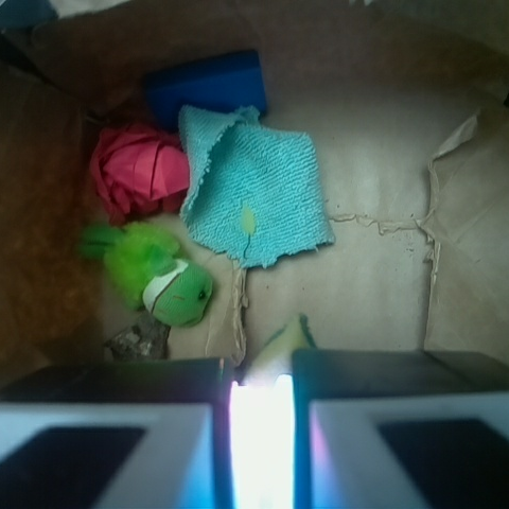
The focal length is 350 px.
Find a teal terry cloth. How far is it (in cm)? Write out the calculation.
Pixel: (260, 191)
Edge pixels: (256, 108), (258, 266)
Apparent size = sqrt((258 - 256)^2 + (266 - 108)^2) = 158 px
True size ≈ 8.3 cm
Depth = focal length * true size / apparent size = 350 * 8.3 / 158 = 18.4 cm
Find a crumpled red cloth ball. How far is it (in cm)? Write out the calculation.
Pixel: (139, 171)
Edge pixels: (93, 181), (187, 158)
Apparent size = sqrt((187 - 93)^2 + (181 - 158)^2) = 97 px
True size ≈ 4.7 cm
Depth = focal length * true size / apparent size = 350 * 4.7 / 97 = 17.0 cm
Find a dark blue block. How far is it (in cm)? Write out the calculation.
Pixel: (207, 84)
Edge pixels: (147, 102), (262, 80)
Apparent size = sqrt((262 - 147)^2 + (102 - 80)^2) = 117 px
True size ≈ 5.8 cm
Depth = focal length * true size / apparent size = 350 * 5.8 / 117 = 17.4 cm
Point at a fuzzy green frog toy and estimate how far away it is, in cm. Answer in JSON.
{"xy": [161, 284], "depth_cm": 17.0}
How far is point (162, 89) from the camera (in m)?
0.17
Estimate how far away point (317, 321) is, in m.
0.20
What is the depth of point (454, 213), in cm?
18.3
